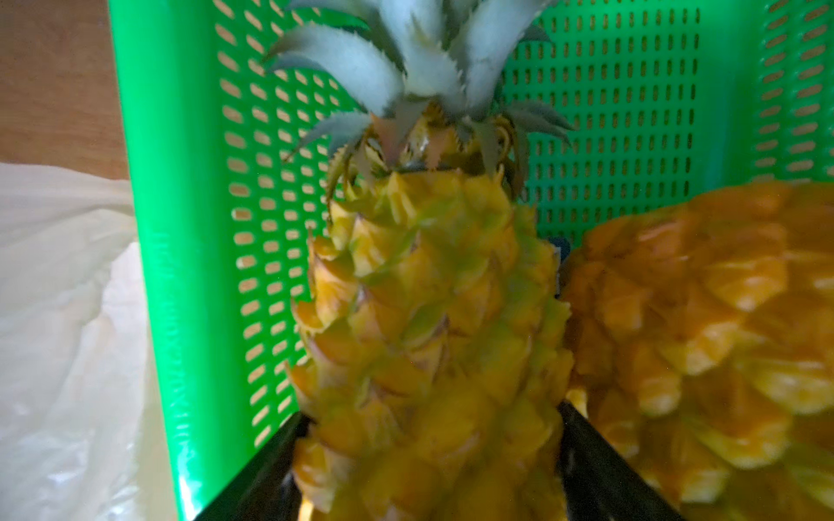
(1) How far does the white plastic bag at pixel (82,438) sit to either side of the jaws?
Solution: 23.4 cm to the left
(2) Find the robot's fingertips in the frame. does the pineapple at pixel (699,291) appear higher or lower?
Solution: higher
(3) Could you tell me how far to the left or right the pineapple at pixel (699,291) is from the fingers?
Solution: 7.2 cm to the right
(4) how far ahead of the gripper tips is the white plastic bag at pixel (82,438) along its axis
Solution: 6.3 cm
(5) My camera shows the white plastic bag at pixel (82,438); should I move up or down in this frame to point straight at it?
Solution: down
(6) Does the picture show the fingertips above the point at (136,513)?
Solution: yes
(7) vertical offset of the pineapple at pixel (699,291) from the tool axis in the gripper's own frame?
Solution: 4.6 cm up
